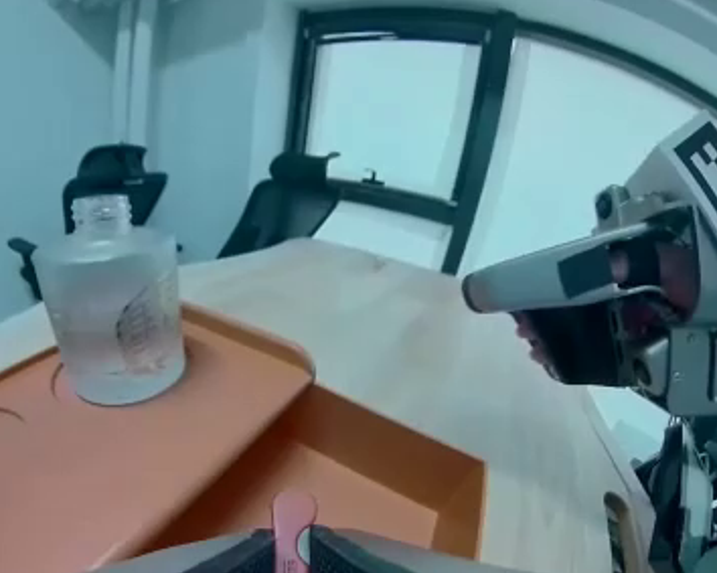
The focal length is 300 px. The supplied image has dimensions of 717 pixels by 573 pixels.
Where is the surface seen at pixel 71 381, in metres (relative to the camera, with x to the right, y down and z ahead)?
(-0.138, 0.038, 0.103)

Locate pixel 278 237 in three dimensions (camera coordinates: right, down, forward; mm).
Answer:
(-294, -192, 1164)

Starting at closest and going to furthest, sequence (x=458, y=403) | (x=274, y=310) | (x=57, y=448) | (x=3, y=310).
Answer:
(x=57, y=448)
(x=458, y=403)
(x=274, y=310)
(x=3, y=310)

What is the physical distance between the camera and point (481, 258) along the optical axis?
4.626 feet

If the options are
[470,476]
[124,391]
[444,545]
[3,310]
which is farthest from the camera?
[3,310]

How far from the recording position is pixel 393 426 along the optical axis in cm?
16.3

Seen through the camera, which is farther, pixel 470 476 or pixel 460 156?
pixel 460 156

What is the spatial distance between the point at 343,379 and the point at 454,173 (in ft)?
4.31

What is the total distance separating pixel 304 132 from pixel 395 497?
1691 mm

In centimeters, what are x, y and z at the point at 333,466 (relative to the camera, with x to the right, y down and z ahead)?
(-1.2, 11.7, 17.7)

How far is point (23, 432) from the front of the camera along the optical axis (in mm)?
72

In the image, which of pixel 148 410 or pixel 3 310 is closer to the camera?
pixel 148 410

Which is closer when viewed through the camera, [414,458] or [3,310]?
[414,458]

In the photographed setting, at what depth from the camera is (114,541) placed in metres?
0.05

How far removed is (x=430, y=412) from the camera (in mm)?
280

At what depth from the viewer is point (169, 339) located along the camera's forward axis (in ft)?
0.41

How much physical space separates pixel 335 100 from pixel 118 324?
1.69m

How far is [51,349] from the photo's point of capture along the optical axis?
123 millimetres

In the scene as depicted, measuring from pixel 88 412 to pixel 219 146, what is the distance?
1594 mm

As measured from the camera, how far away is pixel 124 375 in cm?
10.4

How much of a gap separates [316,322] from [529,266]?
29.1cm

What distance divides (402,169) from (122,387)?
1519mm

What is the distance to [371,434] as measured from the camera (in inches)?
6.63
